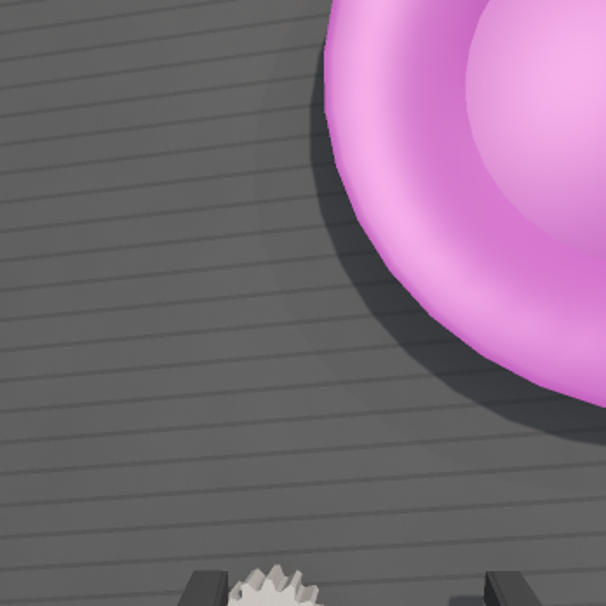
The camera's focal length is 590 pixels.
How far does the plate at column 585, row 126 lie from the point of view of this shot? 19 cm from the camera.
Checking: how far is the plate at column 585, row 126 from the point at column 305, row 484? About 15 cm.
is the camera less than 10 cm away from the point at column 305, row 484 No
